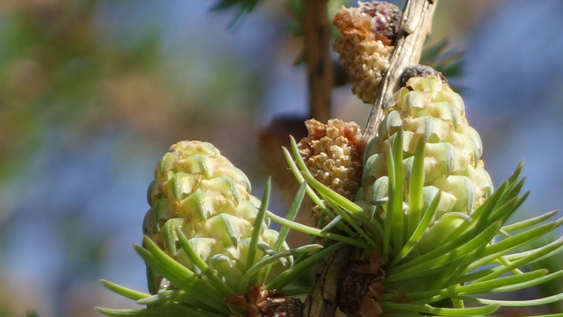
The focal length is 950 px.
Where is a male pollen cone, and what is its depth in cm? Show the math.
Position in the image: (367, 44)
Edges: (363, 101), (369, 2)
Span in the image = √((369 − 363)² + (101 − 2)²) = 99 px
Actual span ≈ 1.2 cm
Depth = focal length × actual span / span in the image = 950 × 1.2 / 99 = 11.5 cm
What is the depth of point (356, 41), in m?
0.11
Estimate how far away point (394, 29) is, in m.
0.12
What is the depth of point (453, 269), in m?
0.09
